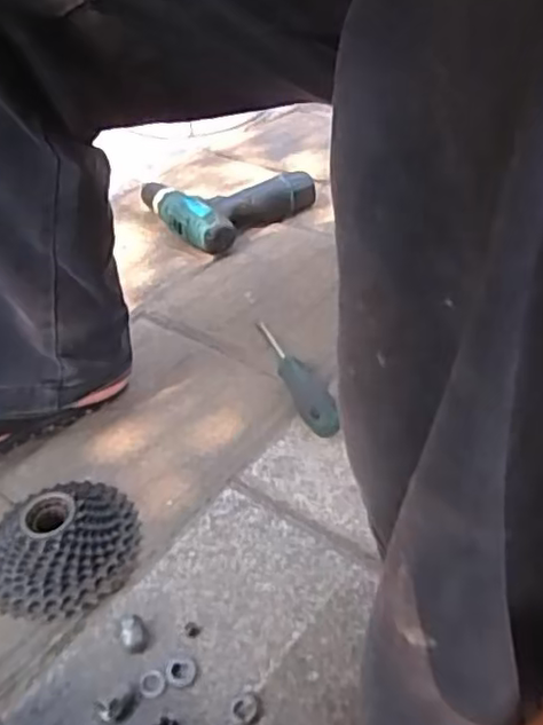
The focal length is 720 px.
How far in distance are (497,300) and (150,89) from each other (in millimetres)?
412

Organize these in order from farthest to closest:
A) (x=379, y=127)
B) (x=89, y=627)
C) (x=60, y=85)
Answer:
(x=89, y=627), (x=60, y=85), (x=379, y=127)

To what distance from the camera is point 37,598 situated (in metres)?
0.553

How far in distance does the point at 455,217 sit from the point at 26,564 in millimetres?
476

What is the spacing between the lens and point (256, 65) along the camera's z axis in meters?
0.456

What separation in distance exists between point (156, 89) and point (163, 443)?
0.323m

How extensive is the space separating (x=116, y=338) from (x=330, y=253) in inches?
12.78

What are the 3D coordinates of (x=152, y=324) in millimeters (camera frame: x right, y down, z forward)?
(-136, -45, 822)

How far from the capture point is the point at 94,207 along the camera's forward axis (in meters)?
0.562

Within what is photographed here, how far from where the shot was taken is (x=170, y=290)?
865 mm

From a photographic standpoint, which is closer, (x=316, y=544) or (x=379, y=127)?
(x=379, y=127)

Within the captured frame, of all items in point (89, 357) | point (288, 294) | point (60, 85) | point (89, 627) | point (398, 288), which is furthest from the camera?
point (288, 294)

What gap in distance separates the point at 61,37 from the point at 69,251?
0.551 ft

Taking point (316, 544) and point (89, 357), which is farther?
point (89, 357)

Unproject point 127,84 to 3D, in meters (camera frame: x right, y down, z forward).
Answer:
(-0.102, -0.197, 0.488)

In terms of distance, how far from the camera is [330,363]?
739 mm

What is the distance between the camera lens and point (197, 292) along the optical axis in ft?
2.818

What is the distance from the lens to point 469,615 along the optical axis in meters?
0.205

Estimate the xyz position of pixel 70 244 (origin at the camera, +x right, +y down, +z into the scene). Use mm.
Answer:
(-159, -94, 559)

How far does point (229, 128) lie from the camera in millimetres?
1215

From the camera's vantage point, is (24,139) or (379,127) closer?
(379,127)

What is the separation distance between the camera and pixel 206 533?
1.961ft

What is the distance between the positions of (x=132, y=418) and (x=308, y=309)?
0.242m
